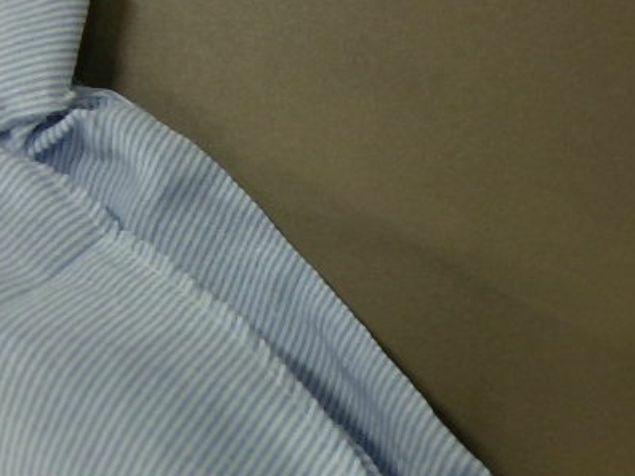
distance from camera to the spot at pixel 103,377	0.19 meters
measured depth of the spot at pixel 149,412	0.18 meters
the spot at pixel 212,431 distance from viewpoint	0.18 meters
